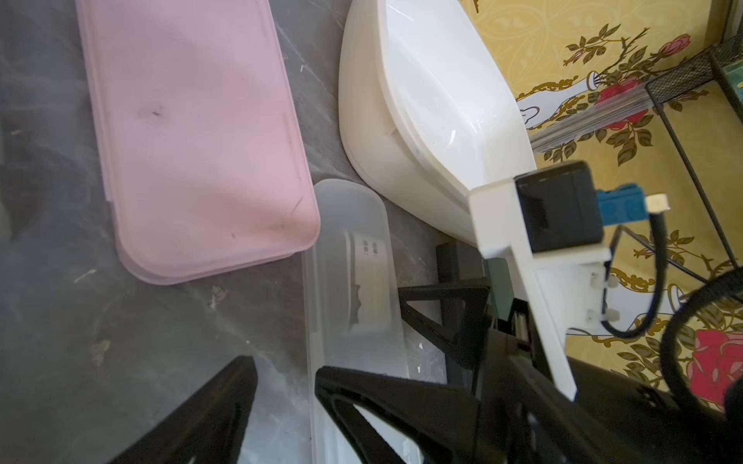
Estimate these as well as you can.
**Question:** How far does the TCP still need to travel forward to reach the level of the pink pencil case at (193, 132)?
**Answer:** About 2.8 inches.

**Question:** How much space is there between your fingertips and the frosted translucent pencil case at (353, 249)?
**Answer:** My estimate: 4.7 inches.

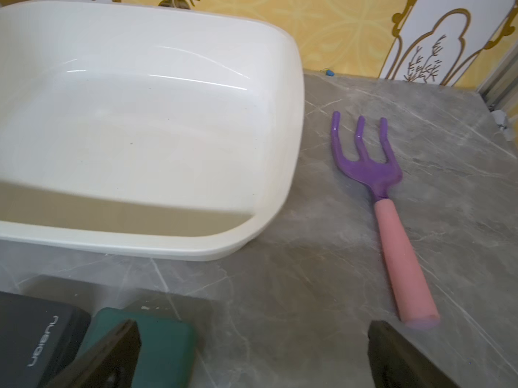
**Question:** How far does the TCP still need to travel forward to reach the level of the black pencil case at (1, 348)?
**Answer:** About 1.5 inches.

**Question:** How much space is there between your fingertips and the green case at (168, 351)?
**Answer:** My estimate: 3.8 inches.

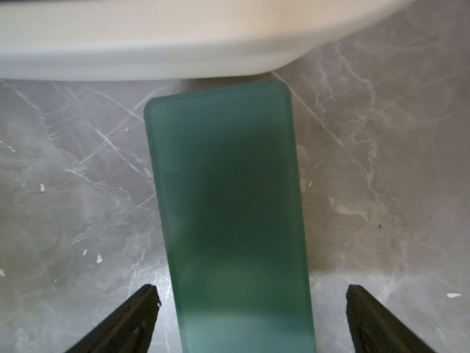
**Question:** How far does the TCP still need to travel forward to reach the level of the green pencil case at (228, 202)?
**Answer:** About 0.9 inches.

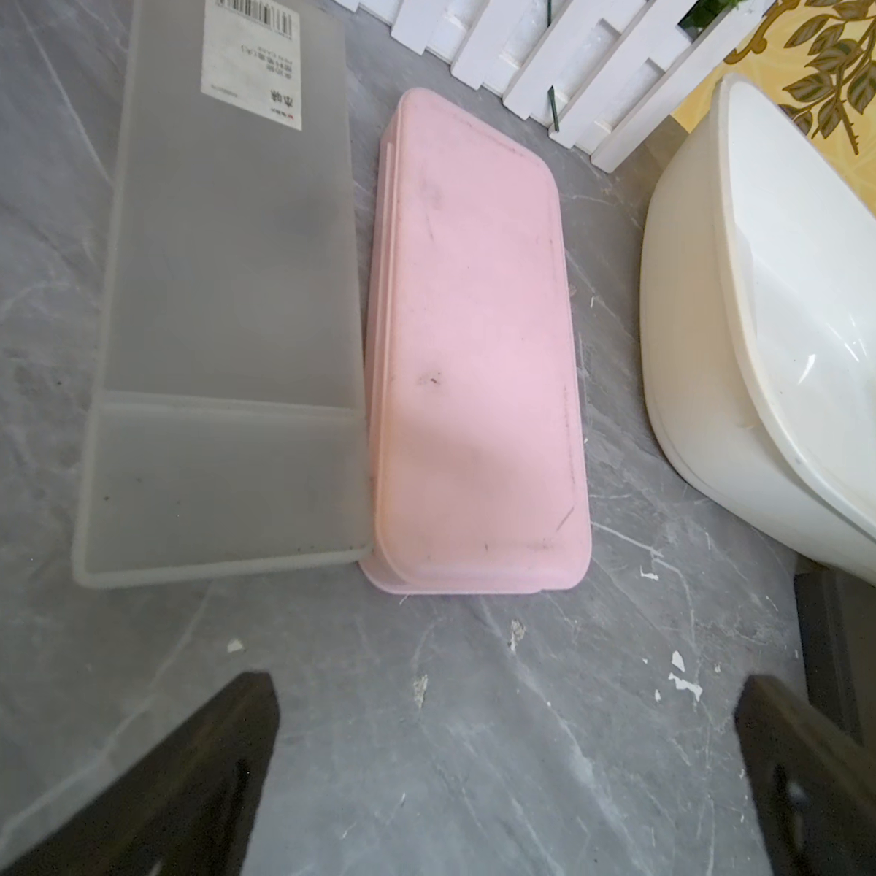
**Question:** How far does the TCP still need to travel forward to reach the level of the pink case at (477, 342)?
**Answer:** About 4.8 inches.

